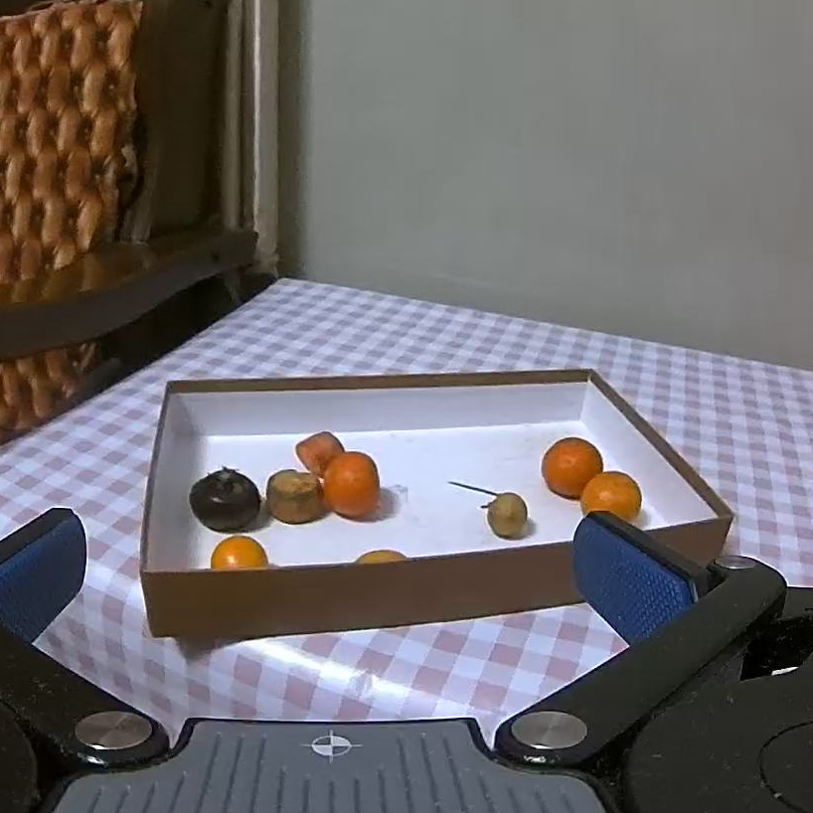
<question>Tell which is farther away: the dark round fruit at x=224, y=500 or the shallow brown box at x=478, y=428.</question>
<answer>the shallow brown box</answer>
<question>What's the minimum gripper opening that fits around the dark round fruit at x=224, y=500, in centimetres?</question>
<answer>~4.1 cm</answer>
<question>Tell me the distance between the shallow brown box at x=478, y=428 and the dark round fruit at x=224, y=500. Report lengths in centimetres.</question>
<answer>~22.0 cm</answer>
